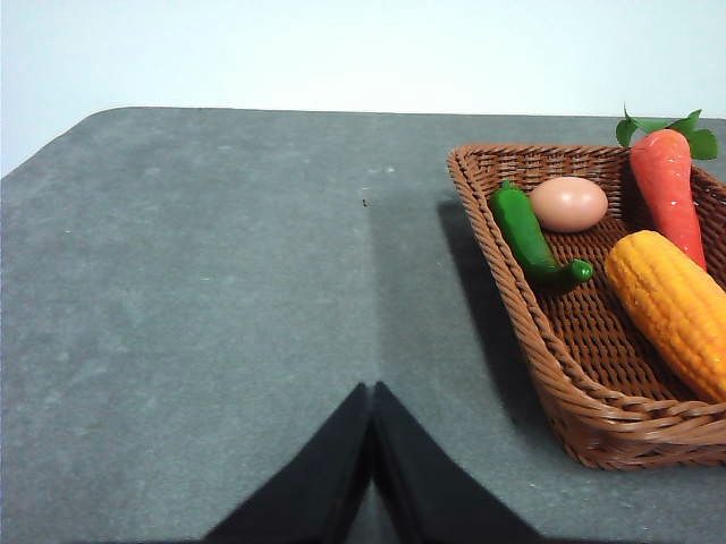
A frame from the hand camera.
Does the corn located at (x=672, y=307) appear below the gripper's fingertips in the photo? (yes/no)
no

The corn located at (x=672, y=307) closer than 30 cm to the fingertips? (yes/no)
yes

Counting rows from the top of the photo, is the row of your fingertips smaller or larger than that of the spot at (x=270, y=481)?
smaller

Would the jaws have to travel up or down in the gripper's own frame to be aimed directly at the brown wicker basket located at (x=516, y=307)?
down

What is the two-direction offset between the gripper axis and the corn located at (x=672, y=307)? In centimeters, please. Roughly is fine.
16 to the right; 4 down

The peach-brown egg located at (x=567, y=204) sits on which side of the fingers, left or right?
right

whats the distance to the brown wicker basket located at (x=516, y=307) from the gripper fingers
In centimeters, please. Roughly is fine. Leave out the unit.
14

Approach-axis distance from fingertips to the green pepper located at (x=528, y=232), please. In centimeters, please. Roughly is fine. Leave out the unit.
24

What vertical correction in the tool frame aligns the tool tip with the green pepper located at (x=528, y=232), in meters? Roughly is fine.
0.03 down

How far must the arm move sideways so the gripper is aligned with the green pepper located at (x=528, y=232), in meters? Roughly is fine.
0.11 to the right

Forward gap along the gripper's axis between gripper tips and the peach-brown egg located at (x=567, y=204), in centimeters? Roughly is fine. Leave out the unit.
28

